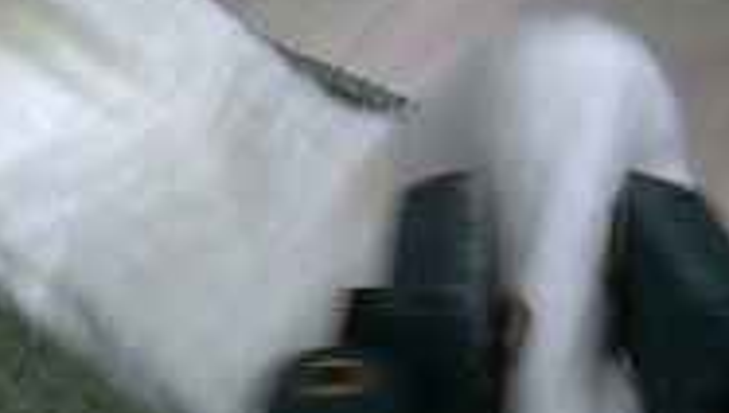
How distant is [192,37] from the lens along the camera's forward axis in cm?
16.6

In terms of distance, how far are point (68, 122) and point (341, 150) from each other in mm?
51

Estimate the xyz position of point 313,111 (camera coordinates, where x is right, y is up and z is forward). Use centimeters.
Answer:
(-0.9, 1.8, 16.1)

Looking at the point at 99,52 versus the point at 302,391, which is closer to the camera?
the point at 302,391

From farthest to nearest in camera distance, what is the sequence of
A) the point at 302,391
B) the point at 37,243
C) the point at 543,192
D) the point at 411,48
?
the point at 411,48
the point at 37,243
the point at 543,192
the point at 302,391

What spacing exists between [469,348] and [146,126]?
10.0 cm

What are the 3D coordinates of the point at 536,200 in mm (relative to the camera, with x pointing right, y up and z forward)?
(21, 1, 101)

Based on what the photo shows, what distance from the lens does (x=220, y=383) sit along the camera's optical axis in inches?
5.21

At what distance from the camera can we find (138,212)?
15.6 centimetres

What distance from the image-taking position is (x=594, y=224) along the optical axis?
0.099m

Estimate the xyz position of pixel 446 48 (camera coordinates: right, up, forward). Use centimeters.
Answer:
(3.5, 6.7, 35.6)

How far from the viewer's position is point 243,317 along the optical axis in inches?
5.51

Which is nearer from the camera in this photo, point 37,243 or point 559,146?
point 559,146

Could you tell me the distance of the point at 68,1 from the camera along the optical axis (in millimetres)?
164

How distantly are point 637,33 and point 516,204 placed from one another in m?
0.279

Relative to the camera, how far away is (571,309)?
93 millimetres

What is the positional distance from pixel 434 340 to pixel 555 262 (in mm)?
23

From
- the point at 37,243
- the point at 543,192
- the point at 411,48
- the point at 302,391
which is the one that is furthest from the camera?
the point at 411,48

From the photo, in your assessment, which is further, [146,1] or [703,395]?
[146,1]

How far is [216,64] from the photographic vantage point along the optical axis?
16.5 centimetres

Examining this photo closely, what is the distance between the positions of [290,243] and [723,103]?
249 mm

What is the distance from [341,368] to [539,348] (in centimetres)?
2.9

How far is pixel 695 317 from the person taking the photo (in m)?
0.074
